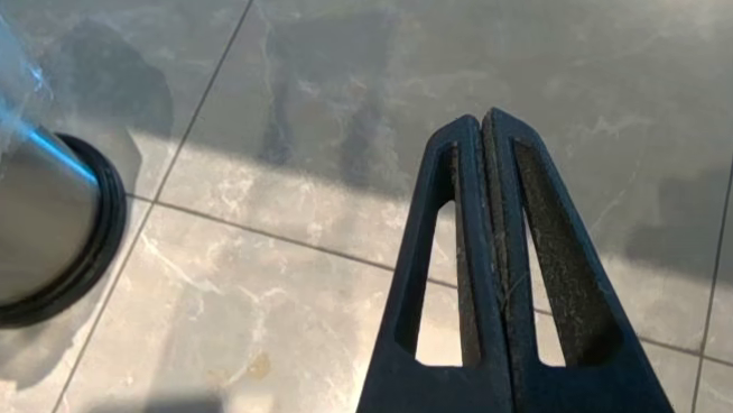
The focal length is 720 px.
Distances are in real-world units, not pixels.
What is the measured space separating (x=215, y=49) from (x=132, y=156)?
15.7 centimetres

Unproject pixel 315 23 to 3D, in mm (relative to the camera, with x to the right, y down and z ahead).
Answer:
(-59, -218, 855)

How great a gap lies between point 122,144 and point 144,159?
0.115ft

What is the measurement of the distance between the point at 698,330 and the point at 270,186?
1.498ft

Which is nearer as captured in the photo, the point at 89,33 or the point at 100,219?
the point at 100,219

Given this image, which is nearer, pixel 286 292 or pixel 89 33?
pixel 286 292

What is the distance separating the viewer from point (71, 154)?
30.50 inches

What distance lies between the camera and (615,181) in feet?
2.36

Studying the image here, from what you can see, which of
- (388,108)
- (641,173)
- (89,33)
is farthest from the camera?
(89,33)

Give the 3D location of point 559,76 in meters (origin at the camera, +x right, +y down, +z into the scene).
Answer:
(0.215, -0.142, 0.774)

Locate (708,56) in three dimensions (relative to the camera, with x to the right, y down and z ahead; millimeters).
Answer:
(375, -163, 747)

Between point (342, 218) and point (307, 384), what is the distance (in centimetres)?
17.1

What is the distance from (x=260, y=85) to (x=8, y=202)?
0.30 m

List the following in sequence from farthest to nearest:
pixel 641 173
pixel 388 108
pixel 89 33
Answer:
pixel 89 33 → pixel 388 108 → pixel 641 173

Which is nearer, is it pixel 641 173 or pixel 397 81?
pixel 641 173

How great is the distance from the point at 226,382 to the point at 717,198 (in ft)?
1.71

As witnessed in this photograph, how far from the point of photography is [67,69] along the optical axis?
889 millimetres

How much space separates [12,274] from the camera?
2.375ft

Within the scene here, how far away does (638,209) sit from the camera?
704 mm

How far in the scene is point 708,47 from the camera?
75.0 cm

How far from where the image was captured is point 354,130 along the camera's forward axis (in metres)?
0.80

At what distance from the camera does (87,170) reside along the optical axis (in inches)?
31.18

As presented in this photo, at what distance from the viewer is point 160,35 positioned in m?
0.88
